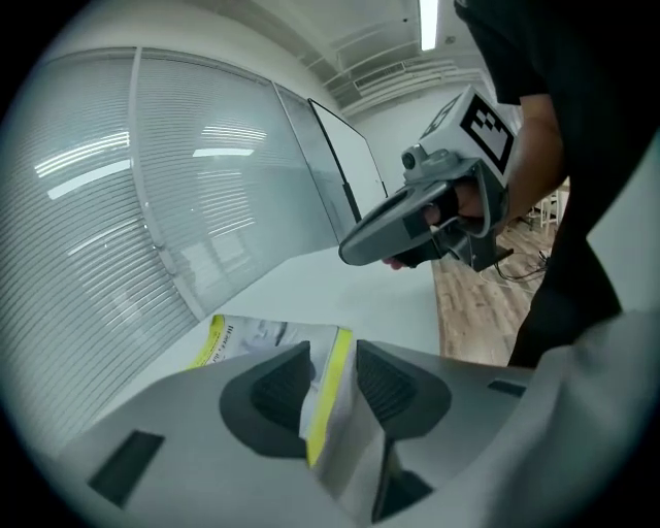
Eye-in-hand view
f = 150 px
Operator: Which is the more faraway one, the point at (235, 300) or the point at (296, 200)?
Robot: The point at (296, 200)
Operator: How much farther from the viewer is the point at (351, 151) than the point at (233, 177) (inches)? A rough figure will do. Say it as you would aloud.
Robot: Fourteen inches
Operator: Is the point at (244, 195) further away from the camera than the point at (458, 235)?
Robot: Yep
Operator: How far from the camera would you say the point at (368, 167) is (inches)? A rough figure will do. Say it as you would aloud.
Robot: Forty-eight inches
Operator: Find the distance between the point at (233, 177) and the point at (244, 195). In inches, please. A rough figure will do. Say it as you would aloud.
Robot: Four inches
